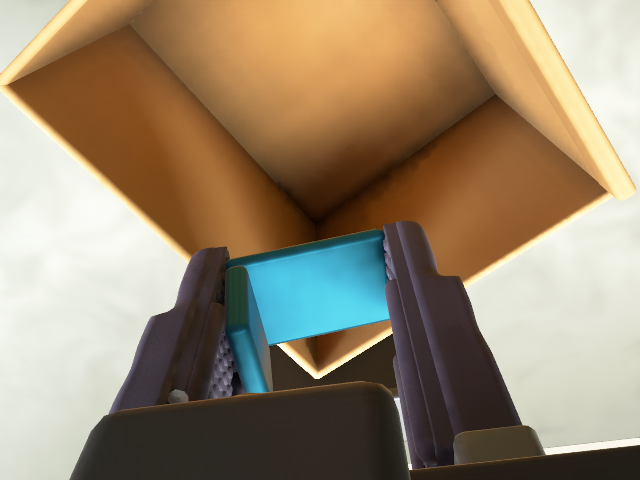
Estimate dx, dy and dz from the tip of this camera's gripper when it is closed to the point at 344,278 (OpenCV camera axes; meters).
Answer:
(0.009, 0.000, -0.005)

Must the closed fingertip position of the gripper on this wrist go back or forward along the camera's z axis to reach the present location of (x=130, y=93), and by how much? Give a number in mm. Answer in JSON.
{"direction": "forward", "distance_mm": 51}

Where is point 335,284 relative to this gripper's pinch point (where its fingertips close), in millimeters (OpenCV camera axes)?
(7, 2, -5)

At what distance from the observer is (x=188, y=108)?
0.25m

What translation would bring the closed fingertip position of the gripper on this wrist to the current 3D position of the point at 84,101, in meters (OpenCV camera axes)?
(-0.074, -0.055, 0.019)

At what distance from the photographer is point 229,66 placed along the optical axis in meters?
0.26

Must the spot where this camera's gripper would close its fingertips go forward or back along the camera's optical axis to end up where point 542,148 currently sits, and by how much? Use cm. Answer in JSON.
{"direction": "forward", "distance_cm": 5.0}

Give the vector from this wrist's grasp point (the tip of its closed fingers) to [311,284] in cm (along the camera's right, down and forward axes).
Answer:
(0.0, 0.2, -0.6)

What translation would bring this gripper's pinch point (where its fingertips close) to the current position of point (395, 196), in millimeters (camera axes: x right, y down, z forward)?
(38, -31, 103)

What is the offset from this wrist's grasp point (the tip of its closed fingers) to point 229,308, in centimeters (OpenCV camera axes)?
(-1.9, 0.6, -2.8)

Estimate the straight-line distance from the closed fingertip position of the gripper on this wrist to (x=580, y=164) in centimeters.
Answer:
9.8

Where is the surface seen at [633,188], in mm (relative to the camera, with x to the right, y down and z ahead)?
(89, -15, 156)

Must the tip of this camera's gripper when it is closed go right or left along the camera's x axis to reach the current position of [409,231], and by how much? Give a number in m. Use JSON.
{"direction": "right", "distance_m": 0.025}

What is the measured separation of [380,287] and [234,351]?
0.05 m

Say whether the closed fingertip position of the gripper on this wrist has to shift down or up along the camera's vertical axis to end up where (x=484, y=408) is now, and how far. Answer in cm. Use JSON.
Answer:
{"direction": "down", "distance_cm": 1.7}

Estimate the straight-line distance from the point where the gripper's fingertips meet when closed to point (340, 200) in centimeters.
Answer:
14.1

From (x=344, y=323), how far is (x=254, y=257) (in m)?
0.04

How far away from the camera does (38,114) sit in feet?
0.50

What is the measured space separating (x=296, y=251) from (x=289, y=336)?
29mm

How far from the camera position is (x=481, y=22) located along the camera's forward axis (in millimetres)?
178
